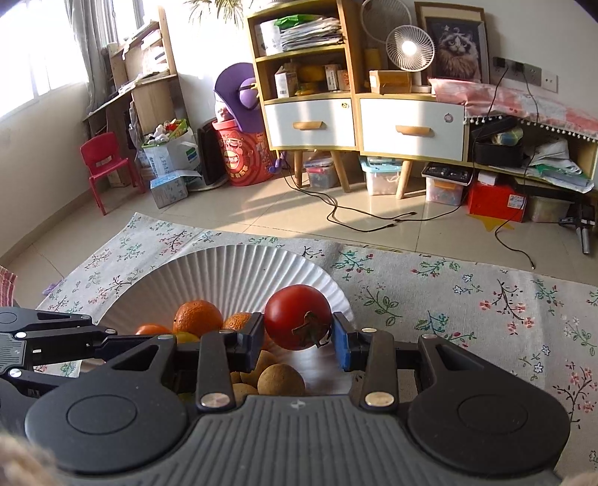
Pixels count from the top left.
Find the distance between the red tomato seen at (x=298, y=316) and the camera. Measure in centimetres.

approx. 13.0 centimetres

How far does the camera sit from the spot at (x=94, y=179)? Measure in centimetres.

approx. 137.7 centimetres

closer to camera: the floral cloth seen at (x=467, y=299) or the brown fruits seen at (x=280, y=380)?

the brown fruits

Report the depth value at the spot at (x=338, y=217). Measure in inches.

approx. 38.7 inches

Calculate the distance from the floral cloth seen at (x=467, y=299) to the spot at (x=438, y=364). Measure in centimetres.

approx. 17.1 centimetres

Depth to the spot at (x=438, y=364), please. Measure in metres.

approx. 0.067 metres

